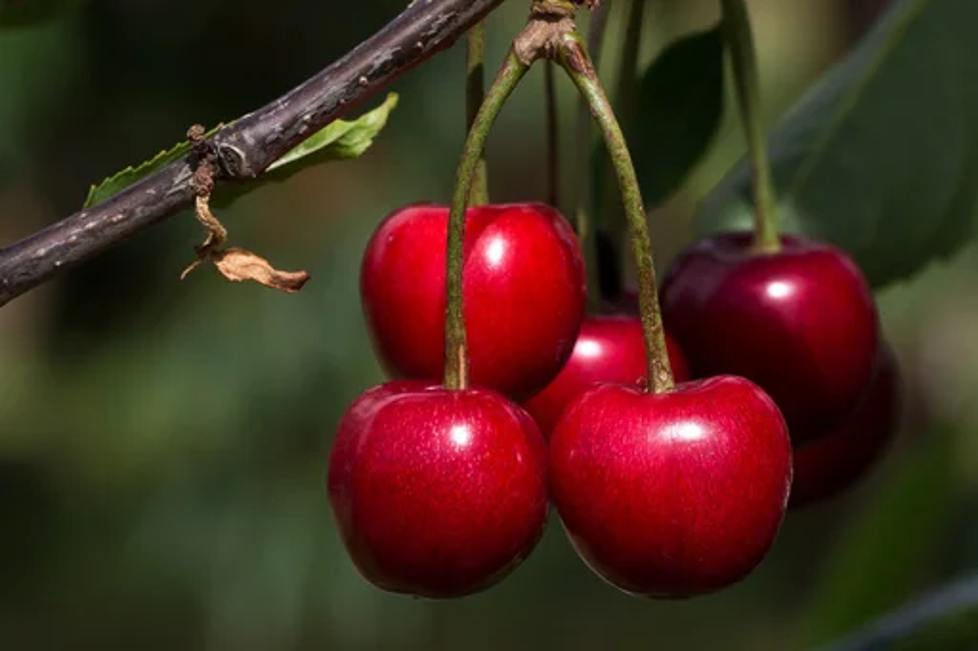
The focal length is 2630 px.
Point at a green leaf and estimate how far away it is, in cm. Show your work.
Pixel: (279, 170)
Edge pixels: (88, 193), (386, 121)
Size in the image = √((386 - 88)² + (193 - 121)²) = 307 px
Actual size ≈ 3.0 cm
Depth = focal length · actual size / size in the image = 2630 · 3.0 / 307 = 25.7 cm
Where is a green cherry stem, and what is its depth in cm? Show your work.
Pixel: (633, 210)
Edge pixels: (575, 35), (671, 390)
Size in the image = √((671 - 575)² + (390 - 35)²) = 368 px
Actual size ≈ 3.5 cm
Depth = focal length · actual size / size in the image = 2630 · 3.5 / 368 = 25.0 cm
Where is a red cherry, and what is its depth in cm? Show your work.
Pixel: (671, 483)
Edge pixels: (552, 493), (789, 474)
Size in the image = √((789 - 552)² + (493 - 474)²) = 238 px
Actual size ≈ 2.2 cm
Depth = focal length · actual size / size in the image = 2630 · 2.2 / 238 = 24.3 cm
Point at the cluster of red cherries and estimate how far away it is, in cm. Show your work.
Pixel: (600, 407)
Edge pixels: (337, 434), (898, 380)
Size in the image = √((898 - 337)² + (434 - 380)²) = 564 px
Actual size ≈ 5.4 cm
Depth = focal length · actual size / size in the image = 2630 · 5.4 / 564 = 25.2 cm
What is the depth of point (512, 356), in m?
0.257
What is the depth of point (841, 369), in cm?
28.5
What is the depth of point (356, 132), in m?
0.260
